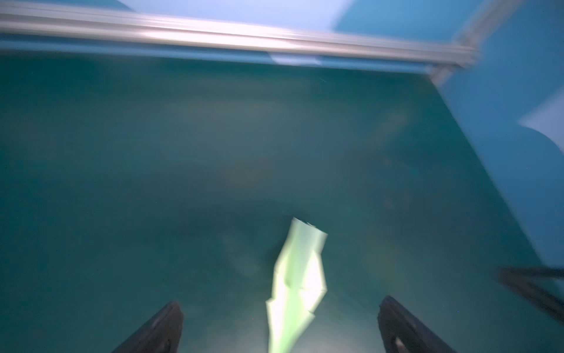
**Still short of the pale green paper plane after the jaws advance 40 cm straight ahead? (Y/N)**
N

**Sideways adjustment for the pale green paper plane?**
Around 3 cm right.

